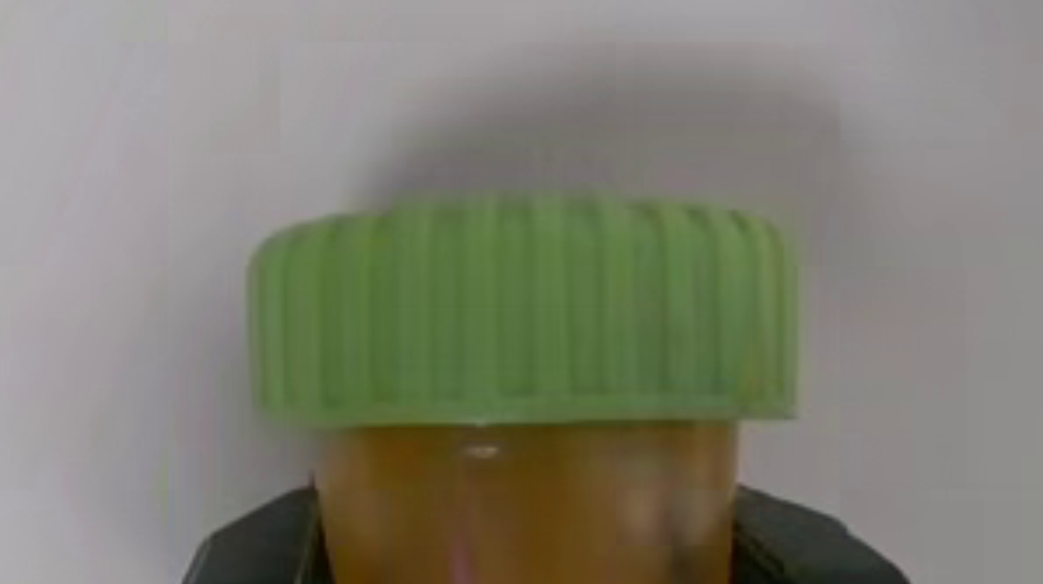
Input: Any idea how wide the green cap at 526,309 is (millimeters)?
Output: Best guess: 12 mm.
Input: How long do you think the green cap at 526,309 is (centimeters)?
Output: About 3.3 cm.
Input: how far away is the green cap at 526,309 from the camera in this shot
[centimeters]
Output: Roughly 7.5 cm.
